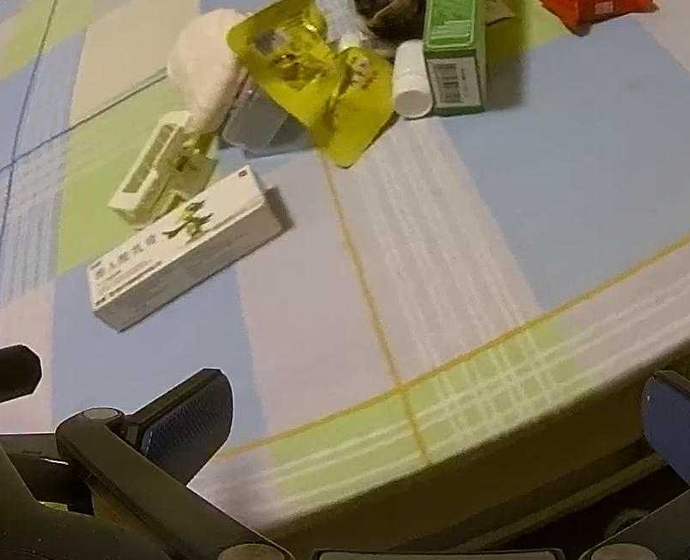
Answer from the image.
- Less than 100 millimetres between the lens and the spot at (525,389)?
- No.
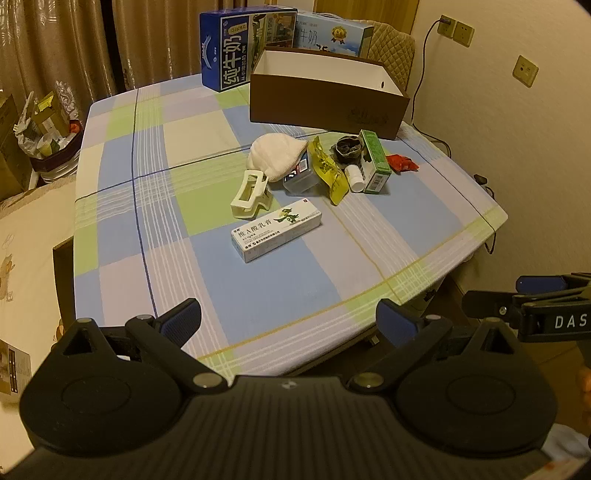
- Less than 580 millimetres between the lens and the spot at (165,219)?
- Yes.
